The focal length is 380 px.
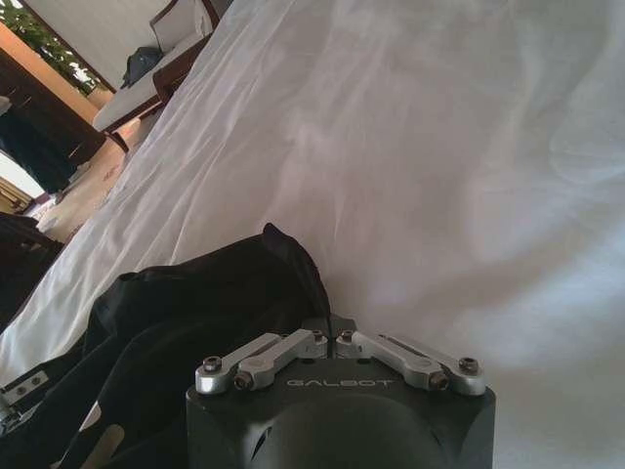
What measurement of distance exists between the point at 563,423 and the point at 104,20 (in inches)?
164.87

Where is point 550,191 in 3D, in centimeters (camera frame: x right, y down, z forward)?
(12.5, -2.4, 19.6)

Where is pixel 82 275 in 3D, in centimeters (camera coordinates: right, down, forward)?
(-28.2, 4.7, 47.6)

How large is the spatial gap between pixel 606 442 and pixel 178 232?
35.4 centimetres

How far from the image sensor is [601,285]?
16.1 cm

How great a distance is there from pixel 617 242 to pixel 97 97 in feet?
18.985

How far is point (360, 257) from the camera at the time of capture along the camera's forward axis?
24.2 centimetres

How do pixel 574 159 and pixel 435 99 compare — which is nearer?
pixel 574 159

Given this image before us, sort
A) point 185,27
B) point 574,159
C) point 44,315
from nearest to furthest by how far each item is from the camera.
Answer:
point 574,159 → point 44,315 → point 185,27

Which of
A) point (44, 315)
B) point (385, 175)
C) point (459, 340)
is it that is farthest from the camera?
point (44, 315)

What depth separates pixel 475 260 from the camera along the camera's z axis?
19.7 cm

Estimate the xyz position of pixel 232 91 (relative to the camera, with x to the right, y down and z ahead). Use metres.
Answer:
(-0.112, -0.220, 0.573)

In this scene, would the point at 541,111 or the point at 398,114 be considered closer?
the point at 541,111

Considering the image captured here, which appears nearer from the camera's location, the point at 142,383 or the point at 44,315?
the point at 142,383

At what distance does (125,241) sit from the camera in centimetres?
45.9

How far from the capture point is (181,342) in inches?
9.12

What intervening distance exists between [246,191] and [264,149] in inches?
2.29

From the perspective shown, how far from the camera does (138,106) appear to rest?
308.0 cm

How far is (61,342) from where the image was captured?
0.410 metres

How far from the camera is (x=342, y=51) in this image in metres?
0.443

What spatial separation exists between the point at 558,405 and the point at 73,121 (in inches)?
199.98

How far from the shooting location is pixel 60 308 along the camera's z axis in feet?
1.493

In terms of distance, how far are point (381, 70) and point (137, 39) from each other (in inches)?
150.08
